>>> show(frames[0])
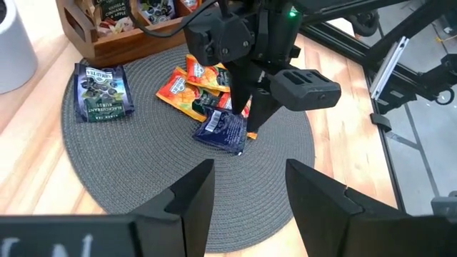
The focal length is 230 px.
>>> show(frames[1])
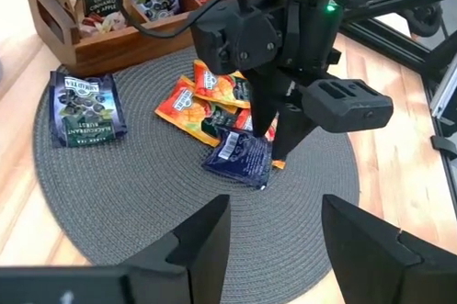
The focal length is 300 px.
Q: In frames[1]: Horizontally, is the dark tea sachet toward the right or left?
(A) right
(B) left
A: B
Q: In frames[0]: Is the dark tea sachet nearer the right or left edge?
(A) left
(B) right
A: A
